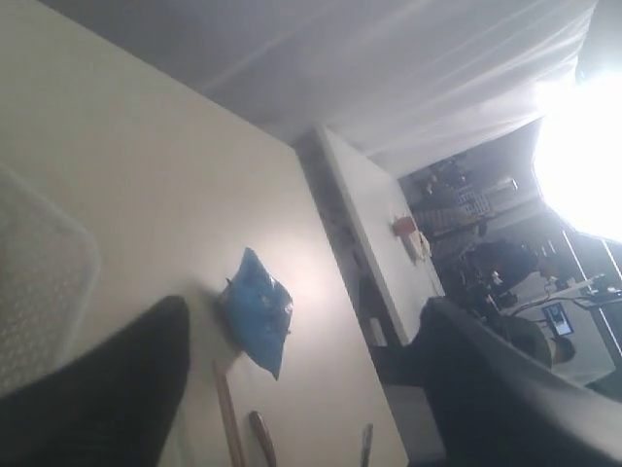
I'd like to know which is nearer the camera: the surface at (434, 191) or the surface at (226, 266).
the surface at (226, 266)
Give the depth of the surface at (33, 218) relative to the camera. In metres, please. Round it.
0.4 metres
What's the camera's distance to the surface at (356, 48)? In metres, please. Round it.
1.2 metres
In terms of depth, which comes first from the camera: the surface at (118, 263) or the surface at (308, 131)?
the surface at (118, 263)
Estimate depth: the surface at (576, 67). In metres, please. Round it.
1.9 metres
What's the length of the vector from the surface at (434, 191) to the surface at (33, 218)? In metres, please. Round it.
3.2 metres
